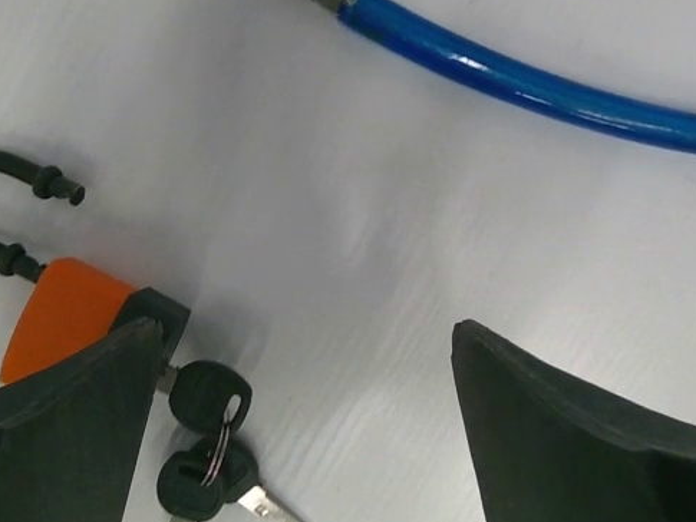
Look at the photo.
From the viewpoint of this photo, the padlock near [76, 303] is 0.156 meters away.
To line the gripper up with the padlock near [76, 303], it needs to move 0.064 meters to the left.
The metal key near [246, 489] is at a depth of 0.181 meters.
In the left-right direction, the metal key near [246, 489] is displaced from the claw by 0.020 meters to the left.
